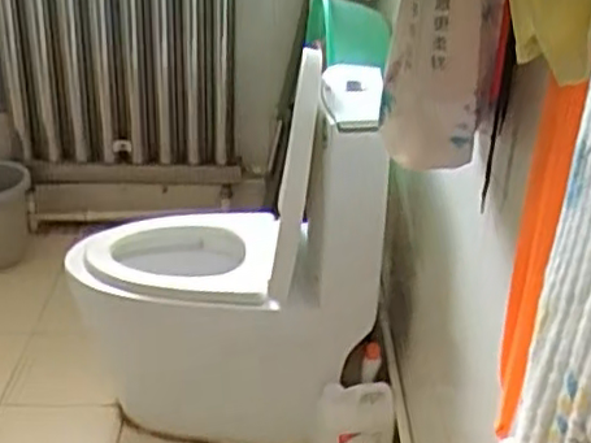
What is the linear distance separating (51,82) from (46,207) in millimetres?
376

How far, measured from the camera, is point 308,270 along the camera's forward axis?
62.58 inches

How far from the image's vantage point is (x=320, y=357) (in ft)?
5.194

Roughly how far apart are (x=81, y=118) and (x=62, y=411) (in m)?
1.037

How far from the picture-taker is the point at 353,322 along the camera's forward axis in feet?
5.152

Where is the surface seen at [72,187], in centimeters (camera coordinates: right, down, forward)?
(-68.1, -10.3, 243.7)

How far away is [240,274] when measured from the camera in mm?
1749

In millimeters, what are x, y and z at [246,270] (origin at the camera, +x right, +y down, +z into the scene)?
(-108, 108, 1746)

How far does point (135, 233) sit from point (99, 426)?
1.419 ft

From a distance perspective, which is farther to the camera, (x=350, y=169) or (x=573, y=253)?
(x=350, y=169)

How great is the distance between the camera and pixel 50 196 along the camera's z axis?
2373 millimetres

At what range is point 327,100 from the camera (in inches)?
63.35

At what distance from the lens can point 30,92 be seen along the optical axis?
2344 millimetres

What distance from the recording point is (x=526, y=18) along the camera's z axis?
664mm

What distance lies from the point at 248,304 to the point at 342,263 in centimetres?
20.0

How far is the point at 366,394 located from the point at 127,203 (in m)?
1.274

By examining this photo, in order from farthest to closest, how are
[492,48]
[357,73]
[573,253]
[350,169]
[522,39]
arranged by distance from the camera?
[357,73]
[350,169]
[492,48]
[522,39]
[573,253]

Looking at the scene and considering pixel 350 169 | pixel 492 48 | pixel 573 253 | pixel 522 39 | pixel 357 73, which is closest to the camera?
pixel 573 253

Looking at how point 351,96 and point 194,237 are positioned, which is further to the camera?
point 194,237

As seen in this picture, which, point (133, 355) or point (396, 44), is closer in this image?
point (396, 44)

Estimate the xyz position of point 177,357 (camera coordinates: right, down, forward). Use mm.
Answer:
(-252, 291, 1700)

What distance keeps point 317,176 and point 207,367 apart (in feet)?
1.550

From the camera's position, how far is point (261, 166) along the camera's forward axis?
2496 mm
